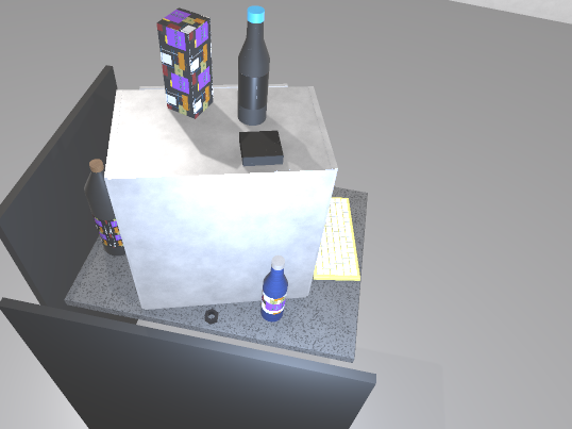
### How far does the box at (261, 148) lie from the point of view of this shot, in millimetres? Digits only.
909

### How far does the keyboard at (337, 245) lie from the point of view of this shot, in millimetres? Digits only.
1384

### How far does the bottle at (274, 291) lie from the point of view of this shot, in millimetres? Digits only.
1118

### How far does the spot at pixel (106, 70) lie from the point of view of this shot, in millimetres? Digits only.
1347

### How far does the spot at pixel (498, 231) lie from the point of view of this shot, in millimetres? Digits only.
2523

